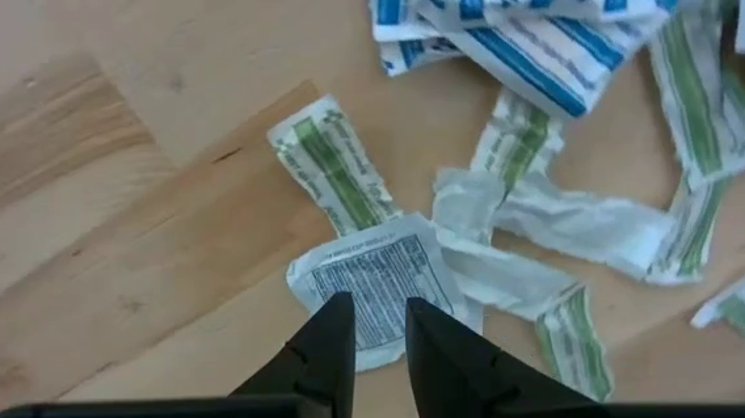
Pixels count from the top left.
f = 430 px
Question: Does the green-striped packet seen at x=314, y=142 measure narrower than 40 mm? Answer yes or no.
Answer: yes

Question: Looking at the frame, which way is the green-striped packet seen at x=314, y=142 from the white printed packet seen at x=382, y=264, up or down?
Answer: up

